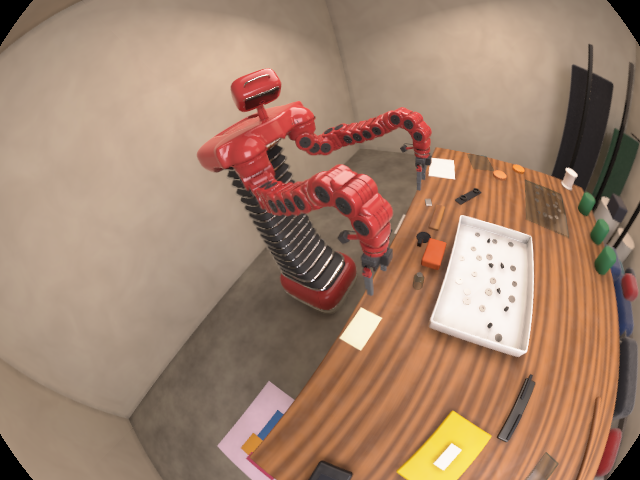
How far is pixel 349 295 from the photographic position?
66.80 inches

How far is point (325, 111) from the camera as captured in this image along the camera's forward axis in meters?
2.463

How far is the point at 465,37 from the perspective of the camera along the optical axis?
134.3cm

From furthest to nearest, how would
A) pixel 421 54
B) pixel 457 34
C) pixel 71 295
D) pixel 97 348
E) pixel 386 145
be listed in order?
pixel 386 145
pixel 421 54
pixel 457 34
pixel 97 348
pixel 71 295

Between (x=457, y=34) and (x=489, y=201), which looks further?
(x=457, y=34)

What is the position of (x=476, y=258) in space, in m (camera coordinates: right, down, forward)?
(0.650, 0.077, 0.779)

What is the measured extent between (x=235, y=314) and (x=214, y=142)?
1.483 meters

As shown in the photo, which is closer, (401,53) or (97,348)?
(97,348)

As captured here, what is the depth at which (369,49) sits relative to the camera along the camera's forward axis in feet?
6.813

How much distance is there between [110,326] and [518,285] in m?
2.437

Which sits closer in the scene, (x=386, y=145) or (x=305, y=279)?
(x=305, y=279)

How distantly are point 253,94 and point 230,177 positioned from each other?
0.481 meters

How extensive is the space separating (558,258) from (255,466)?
2080 mm

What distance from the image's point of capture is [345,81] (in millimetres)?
2590

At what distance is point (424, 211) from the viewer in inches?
41.09

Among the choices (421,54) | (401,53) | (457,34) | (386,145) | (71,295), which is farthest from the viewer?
(386,145)

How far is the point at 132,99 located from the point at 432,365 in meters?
2.044

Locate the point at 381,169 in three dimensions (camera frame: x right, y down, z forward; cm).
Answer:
(81.3, -93.2, 280.8)

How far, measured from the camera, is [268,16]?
4.421 feet

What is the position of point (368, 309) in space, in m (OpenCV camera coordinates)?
(0.176, 0.253, 0.782)

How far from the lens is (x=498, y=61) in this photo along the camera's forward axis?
131.4 centimetres

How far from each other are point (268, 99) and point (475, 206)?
1104 millimetres

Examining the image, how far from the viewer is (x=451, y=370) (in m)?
0.545
